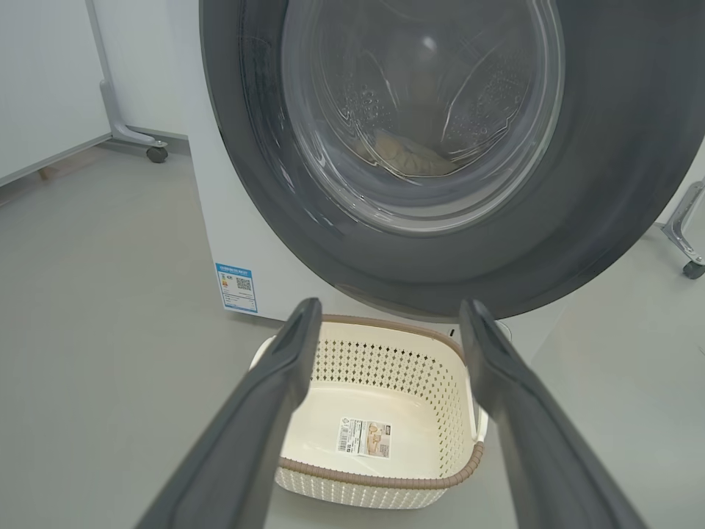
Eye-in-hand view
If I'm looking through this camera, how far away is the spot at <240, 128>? ~448mm
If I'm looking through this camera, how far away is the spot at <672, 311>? ~839mm
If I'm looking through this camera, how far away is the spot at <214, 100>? ~429mm
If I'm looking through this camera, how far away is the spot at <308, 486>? ~415mm
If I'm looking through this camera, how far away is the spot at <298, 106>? ~459mm
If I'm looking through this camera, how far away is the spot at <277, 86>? ~444mm
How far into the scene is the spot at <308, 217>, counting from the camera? ~498mm
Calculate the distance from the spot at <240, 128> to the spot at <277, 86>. ~69mm
